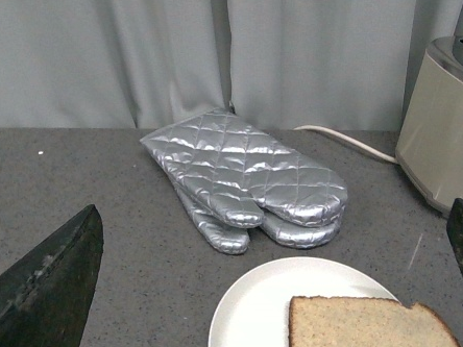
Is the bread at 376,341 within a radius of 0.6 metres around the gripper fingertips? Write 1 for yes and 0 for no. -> 1
